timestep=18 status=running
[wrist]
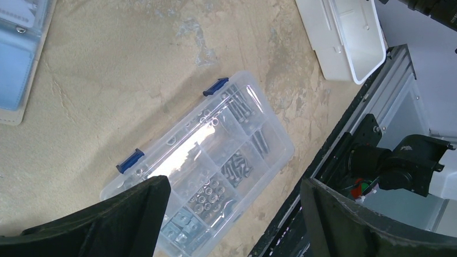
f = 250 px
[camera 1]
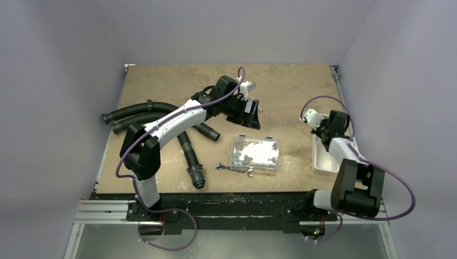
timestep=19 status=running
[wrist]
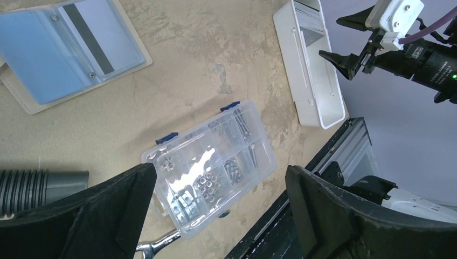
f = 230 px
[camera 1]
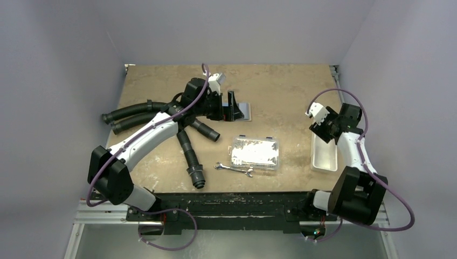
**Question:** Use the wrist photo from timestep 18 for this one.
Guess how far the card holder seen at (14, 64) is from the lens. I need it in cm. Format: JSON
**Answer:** {"value_cm": 20.1}

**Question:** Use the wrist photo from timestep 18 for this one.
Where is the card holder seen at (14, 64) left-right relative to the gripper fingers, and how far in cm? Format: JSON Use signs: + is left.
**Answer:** {"left_cm": 18.1}

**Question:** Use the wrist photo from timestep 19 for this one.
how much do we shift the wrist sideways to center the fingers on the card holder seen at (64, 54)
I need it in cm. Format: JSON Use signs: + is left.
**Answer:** {"left_cm": 18.8}

